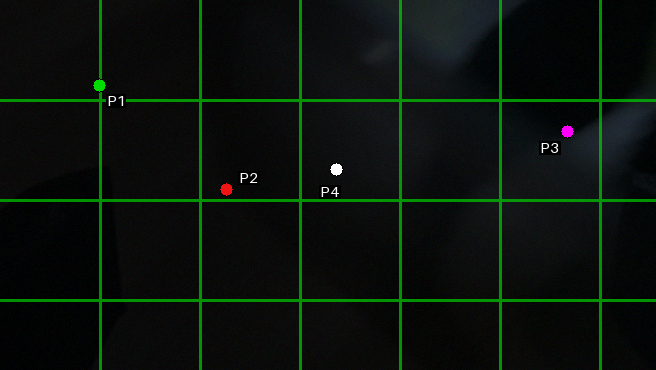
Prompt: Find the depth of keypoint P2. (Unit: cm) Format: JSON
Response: {"result_cm": 25.1}

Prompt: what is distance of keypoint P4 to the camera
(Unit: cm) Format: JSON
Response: {"result_cm": 18.3}

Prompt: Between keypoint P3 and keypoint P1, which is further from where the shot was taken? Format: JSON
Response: {"result": "keypoint P1"}

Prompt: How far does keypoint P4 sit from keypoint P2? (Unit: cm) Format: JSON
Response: {"result_cm": 8.1}

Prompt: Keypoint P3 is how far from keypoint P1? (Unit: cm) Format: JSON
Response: {"result_cm": 20.5}

